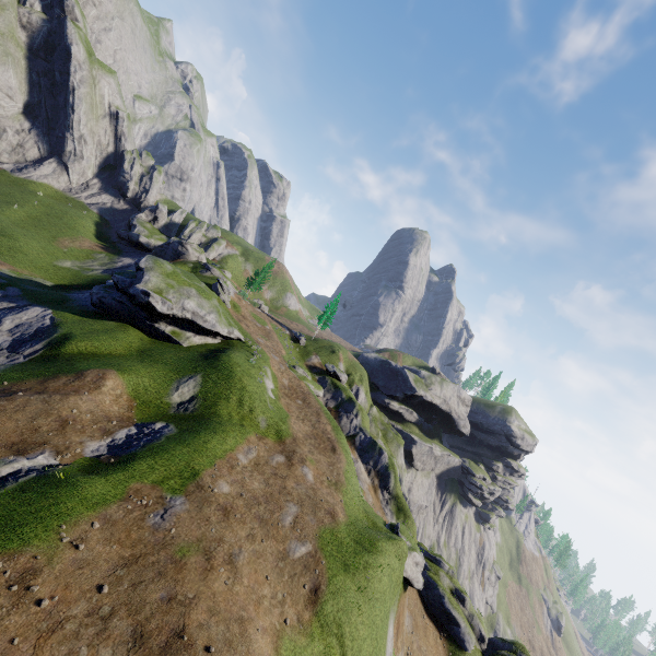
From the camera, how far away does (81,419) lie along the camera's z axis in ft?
76.0

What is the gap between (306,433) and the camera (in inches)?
1358

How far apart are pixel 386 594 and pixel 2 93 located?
94740 millimetres

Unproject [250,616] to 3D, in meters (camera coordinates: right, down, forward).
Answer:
(-3.55, 13.31, 15.90)

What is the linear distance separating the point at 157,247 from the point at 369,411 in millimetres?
46279

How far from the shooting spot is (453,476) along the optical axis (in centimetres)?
7345

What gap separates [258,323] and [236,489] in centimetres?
3523

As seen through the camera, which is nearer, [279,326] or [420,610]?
[420,610]

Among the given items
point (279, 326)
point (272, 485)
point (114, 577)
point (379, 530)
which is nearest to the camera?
point (114, 577)

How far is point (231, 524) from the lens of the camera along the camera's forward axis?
1985 cm

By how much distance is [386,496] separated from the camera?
40998 mm

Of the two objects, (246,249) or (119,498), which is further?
(246,249)

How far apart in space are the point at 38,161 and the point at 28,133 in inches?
222

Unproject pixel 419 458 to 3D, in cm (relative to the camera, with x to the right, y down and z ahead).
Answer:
(1775, 2543, 6726)

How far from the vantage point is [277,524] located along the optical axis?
21795mm

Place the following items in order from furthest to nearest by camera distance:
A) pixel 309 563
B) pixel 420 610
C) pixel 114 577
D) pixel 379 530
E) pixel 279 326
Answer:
pixel 279 326, pixel 420 610, pixel 379 530, pixel 309 563, pixel 114 577

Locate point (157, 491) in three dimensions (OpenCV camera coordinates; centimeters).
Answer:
(-955, 921, 1956)

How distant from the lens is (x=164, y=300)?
115ft

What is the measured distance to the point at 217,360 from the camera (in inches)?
1331

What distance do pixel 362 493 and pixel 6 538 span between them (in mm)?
30359

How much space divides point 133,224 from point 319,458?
5626cm

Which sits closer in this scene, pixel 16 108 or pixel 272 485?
pixel 272 485

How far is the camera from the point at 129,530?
54.6ft
